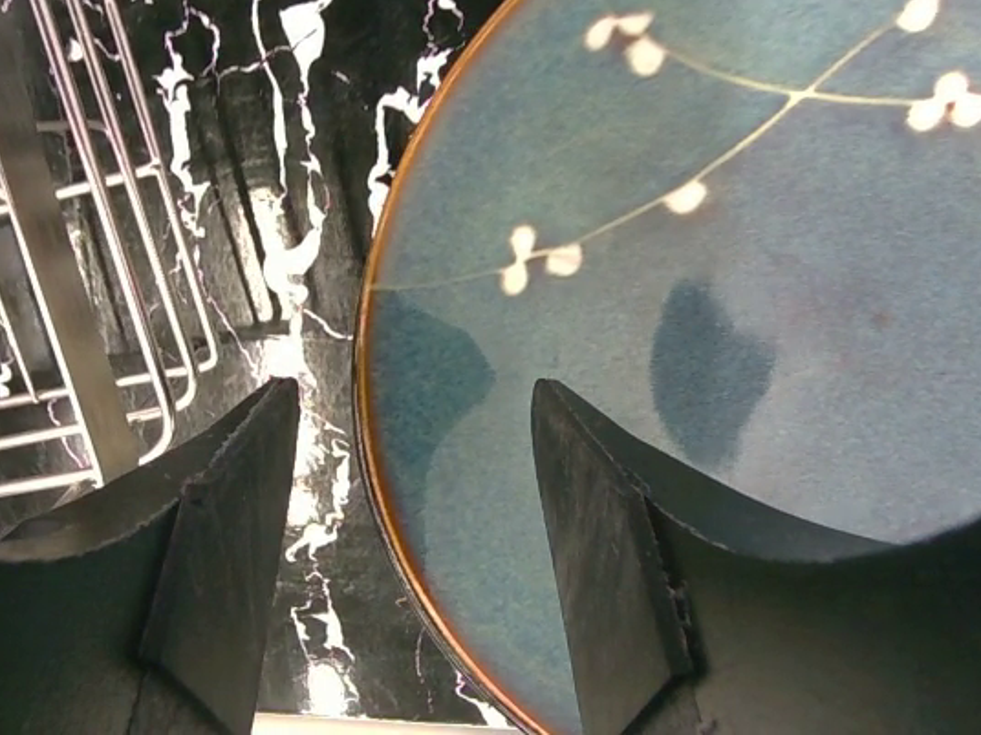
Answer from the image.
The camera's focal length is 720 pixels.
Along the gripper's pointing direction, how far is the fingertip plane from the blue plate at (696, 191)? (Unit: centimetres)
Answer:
approx. 3.9 centimetres
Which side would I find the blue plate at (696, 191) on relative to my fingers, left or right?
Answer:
right
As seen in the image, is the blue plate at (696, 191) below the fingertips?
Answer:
no
